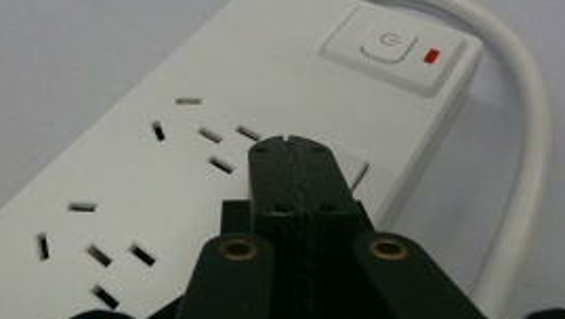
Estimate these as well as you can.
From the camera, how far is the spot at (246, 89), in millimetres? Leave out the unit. 138
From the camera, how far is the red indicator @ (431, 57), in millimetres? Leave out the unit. 140
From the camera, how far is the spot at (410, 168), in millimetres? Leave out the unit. 122
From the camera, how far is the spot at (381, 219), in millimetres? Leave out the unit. 106
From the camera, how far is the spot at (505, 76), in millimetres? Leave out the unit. 169
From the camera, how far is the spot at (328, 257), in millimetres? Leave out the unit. 78
